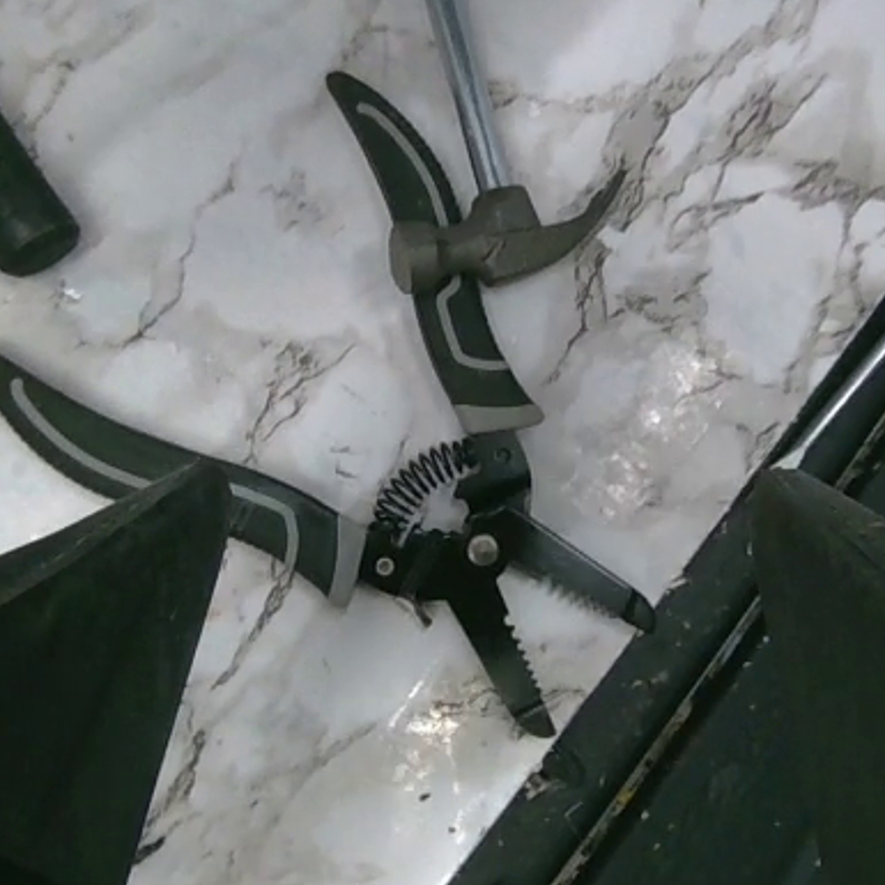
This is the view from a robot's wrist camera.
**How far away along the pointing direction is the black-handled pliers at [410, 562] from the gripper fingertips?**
1.1 inches.

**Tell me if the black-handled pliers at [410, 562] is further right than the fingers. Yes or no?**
No.

